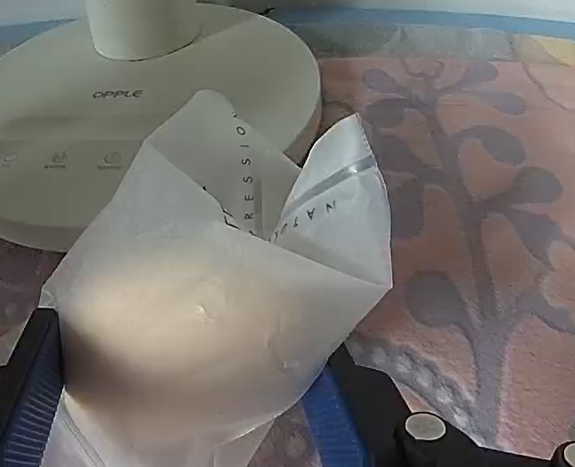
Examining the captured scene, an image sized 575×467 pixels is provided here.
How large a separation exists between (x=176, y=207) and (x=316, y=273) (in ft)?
0.101

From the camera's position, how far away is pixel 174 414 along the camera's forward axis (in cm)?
10.7

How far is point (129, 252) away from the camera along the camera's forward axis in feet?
0.350

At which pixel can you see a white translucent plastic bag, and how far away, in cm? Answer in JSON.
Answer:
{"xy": [213, 307], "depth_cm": 10.3}

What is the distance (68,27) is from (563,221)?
23.8cm

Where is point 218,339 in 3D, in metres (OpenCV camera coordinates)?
(-0.013, 0.020, 0.103)

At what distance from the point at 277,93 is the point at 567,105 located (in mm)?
123

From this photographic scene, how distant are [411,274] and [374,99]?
83 millimetres

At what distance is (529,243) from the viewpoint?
0.165 meters

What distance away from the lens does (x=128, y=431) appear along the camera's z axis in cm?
10.9

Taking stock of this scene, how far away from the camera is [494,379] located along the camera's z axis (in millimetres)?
140

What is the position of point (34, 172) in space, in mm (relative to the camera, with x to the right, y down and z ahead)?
(-85, -20, 171)

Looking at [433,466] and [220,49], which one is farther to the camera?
[220,49]

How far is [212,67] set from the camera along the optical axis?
21.2cm

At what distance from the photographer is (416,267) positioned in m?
0.162

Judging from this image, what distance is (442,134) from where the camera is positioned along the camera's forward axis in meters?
0.198

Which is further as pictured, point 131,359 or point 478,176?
point 478,176

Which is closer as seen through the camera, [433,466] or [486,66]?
[433,466]
